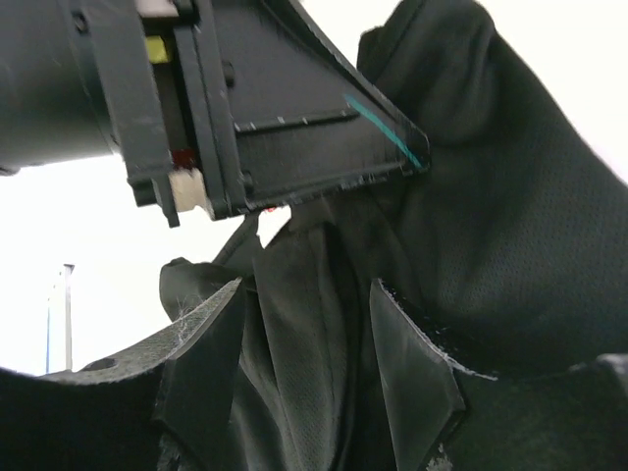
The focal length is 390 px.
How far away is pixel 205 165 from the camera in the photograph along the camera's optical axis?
94 millimetres

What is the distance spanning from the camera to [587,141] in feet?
0.372

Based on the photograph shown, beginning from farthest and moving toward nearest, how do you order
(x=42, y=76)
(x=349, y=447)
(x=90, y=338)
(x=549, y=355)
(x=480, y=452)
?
1. (x=90, y=338)
2. (x=349, y=447)
3. (x=549, y=355)
4. (x=42, y=76)
5. (x=480, y=452)

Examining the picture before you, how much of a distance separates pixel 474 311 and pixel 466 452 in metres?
0.067

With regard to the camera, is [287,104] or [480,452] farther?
[287,104]

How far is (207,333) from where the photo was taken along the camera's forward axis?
9.5 centimetres

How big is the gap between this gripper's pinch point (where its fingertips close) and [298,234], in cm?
3.8

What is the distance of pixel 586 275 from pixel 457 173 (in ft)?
0.170

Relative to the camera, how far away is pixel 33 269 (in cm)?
58.1

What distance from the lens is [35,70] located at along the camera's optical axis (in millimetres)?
85

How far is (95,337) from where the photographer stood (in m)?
0.406

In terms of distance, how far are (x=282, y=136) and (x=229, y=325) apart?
6.0cm

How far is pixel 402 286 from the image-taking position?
0.143 metres

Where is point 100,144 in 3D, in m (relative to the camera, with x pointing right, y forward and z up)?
(-0.058, 0.105, 0.025)

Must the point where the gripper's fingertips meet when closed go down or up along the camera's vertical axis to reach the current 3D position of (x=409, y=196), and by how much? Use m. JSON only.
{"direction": "up", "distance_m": 0.036}

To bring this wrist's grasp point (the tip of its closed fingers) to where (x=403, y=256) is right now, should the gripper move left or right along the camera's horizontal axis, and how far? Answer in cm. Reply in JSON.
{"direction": "right", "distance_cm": 3.7}

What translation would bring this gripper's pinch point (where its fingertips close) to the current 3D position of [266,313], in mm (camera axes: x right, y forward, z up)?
(-19, 31, -15)

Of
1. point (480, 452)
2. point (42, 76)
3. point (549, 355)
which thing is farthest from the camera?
point (549, 355)

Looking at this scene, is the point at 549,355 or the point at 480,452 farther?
the point at 549,355

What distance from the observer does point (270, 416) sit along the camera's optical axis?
0.606 feet

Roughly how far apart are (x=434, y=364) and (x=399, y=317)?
30 mm

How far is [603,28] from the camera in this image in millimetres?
116

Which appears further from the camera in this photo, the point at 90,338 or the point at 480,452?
the point at 90,338

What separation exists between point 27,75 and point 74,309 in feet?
1.624

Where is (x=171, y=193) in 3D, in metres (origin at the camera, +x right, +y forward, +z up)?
(-0.032, 0.087, 0.010)

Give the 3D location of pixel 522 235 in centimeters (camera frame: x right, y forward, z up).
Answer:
(6.5, 11.8, 0.0)

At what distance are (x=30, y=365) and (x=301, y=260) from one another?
0.633 metres
